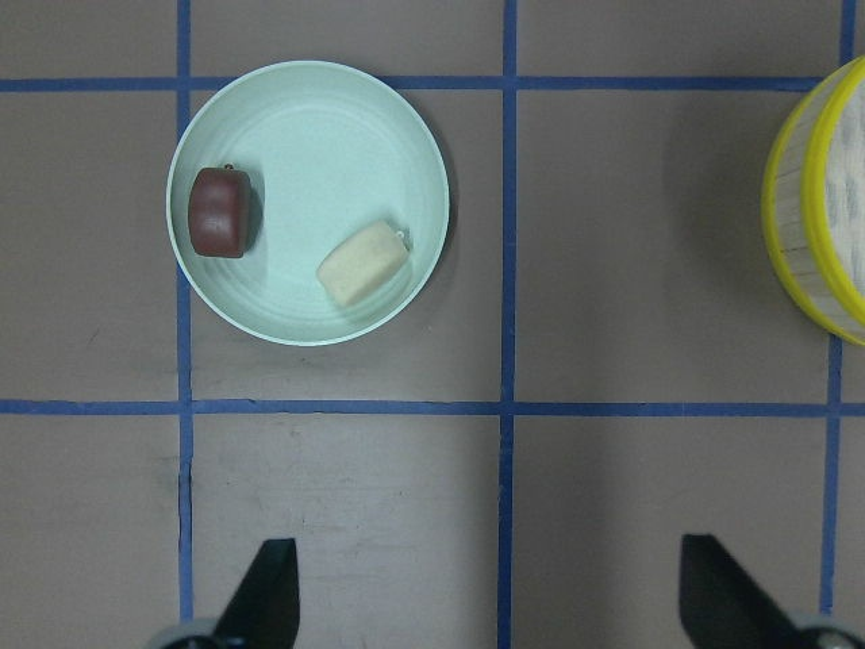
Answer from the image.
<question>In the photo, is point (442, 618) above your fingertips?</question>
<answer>No.</answer>
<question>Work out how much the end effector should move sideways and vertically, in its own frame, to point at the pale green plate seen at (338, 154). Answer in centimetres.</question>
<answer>Left by 8.4 cm / up by 15.1 cm.</answer>
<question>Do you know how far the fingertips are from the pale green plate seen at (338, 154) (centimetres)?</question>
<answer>35.9 cm.</answer>
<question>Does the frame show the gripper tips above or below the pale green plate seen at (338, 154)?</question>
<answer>Below.</answer>
